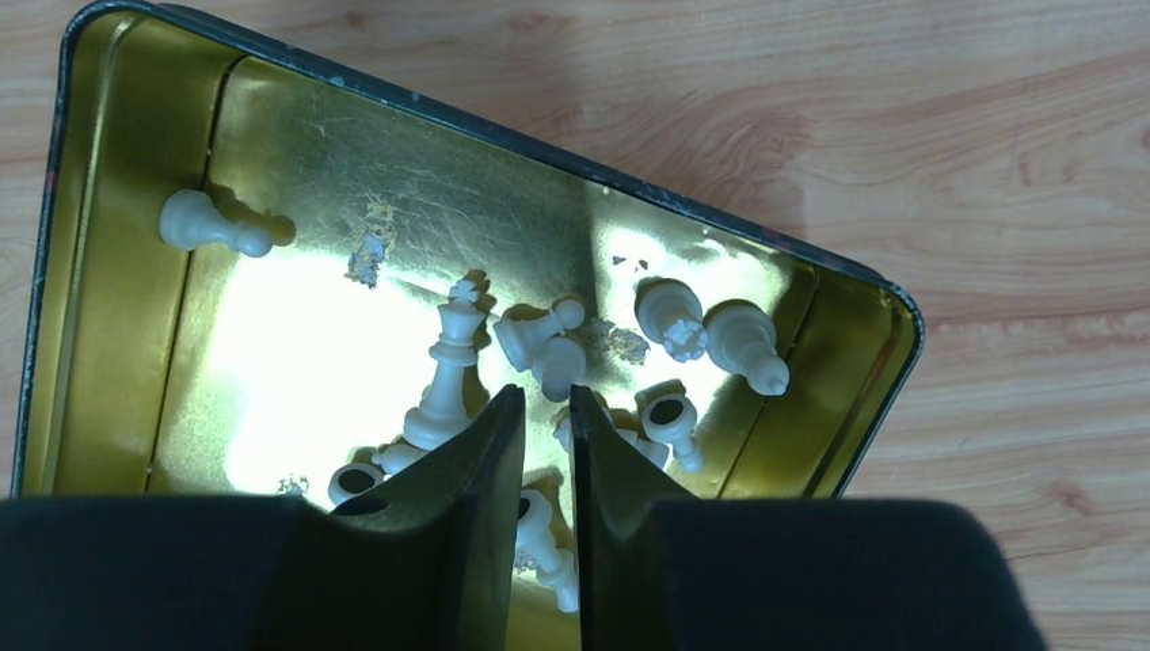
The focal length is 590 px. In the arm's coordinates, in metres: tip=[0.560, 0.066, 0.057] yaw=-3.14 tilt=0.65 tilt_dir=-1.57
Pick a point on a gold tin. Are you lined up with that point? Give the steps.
Gold tin: at (82, 163)
Where the gripper would land if lowered straight down: (547, 385)
Error right in the picture ≈ -0.088 m
Error up in the picture ≈ 0.057 m
Picture right, in the arm's axes = (cos(yaw), sin(yaw)) = (cos(-3.14), sin(-3.14)) = (-1.000, -0.002)
Picture up, in the arm's axes = (-sin(yaw), cos(yaw)) = (0.002, -1.000)
Move = error right · picture right + error up · picture up = -0.088 · (-1.000, -0.002) + 0.057 · (0.002, -1.000) = (0.088, -0.057) m
Target = tip + move = (0.560, 0.066) + (0.088, -0.057) = (0.648, 0.009) m
Length of the move = √(0.088² + (-0.057)²) = 0.105 m
Lined up (within 0.02 m)? 0.105 ≥ 0.02, so no
